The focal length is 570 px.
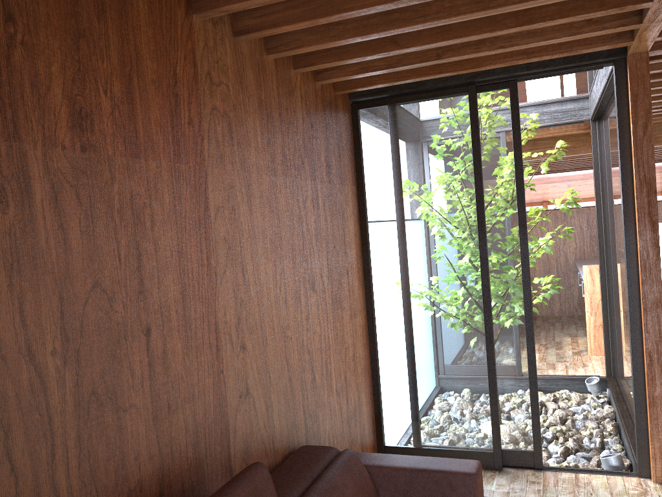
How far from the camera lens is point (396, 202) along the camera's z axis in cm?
353

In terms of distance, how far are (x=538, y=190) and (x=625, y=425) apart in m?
5.02

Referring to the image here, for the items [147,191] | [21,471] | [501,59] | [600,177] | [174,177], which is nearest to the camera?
[21,471]

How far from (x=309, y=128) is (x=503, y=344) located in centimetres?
170

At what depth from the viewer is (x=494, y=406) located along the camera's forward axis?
3.39 meters

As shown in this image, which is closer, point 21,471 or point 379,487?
point 21,471

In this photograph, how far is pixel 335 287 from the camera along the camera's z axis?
10.3ft

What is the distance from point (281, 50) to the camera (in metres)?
2.52

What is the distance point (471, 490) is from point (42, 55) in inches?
83.7

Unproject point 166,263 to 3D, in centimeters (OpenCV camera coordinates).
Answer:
(-54, 4, 179)

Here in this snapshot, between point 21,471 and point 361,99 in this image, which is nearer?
point 21,471

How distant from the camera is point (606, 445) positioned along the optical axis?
400 cm

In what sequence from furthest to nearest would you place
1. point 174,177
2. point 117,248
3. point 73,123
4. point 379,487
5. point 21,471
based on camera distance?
point 379,487 → point 174,177 → point 117,248 → point 73,123 → point 21,471

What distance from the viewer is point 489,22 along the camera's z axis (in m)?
2.47

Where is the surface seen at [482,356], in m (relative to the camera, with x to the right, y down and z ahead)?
(0.85, 0.62, 3.41)

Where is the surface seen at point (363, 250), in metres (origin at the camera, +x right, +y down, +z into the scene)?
(0.15, -0.01, 3.61)

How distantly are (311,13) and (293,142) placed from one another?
0.70 m

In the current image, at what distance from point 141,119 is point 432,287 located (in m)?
2.20

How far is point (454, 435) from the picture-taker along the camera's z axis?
350cm

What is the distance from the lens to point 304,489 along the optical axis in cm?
214

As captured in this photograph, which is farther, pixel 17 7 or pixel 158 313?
pixel 158 313

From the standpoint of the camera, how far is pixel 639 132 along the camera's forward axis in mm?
3018

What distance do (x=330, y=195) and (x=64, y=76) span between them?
1822 millimetres
